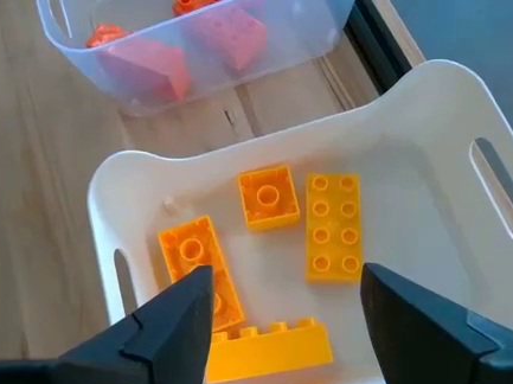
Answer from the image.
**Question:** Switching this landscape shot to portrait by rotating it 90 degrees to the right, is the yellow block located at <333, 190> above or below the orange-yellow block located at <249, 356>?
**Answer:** below

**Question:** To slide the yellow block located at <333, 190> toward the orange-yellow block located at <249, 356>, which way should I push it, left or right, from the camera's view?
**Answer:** left

